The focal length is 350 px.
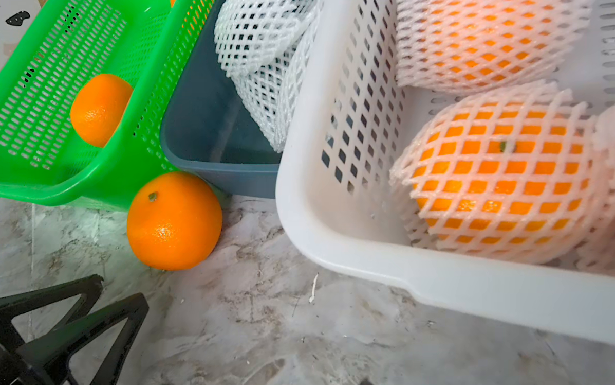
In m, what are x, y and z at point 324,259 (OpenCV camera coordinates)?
(0.006, 0.024, 0.134)

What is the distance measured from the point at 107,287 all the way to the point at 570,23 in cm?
37.4

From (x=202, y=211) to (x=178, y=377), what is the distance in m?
0.115

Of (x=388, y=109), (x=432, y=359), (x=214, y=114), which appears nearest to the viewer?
(x=432, y=359)

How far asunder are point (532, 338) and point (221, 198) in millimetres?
231

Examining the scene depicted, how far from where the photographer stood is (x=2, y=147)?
0.349 m

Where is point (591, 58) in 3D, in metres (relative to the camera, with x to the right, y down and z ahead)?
(0.176, -0.077, 0.245)

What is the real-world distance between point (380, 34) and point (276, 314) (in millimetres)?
187

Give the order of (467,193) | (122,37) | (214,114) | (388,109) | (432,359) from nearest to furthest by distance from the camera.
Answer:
1. (467,193)
2. (432,359)
3. (388,109)
4. (214,114)
5. (122,37)

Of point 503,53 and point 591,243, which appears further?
point 503,53

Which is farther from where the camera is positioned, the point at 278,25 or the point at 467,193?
the point at 278,25

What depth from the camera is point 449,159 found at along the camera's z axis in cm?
17.2

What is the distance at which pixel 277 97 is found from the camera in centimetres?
25.5

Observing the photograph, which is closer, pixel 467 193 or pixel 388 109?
pixel 467 193

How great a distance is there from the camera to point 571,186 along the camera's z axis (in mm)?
157

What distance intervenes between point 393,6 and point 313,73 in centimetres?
10.7

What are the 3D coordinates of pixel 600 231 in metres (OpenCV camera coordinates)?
(0.125, 0.016, 0.167)

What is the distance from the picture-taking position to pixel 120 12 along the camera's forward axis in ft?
1.564

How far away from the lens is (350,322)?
22.1cm

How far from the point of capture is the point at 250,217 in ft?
0.927

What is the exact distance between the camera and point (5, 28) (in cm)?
56.6

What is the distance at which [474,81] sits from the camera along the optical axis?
0.739 feet

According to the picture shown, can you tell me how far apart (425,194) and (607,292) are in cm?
7.8
